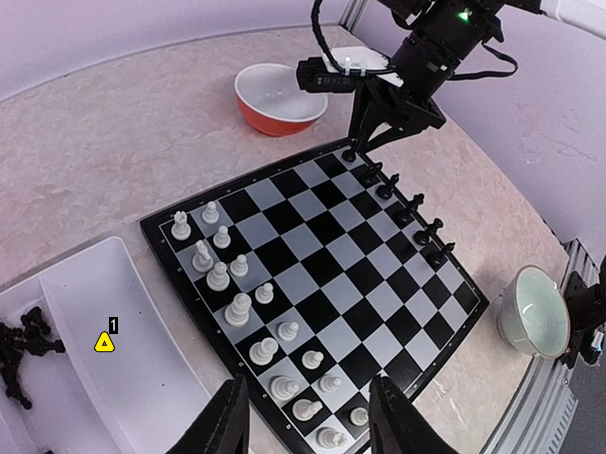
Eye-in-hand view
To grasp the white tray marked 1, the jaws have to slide left.
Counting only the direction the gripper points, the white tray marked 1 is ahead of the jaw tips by 4.2 inches.
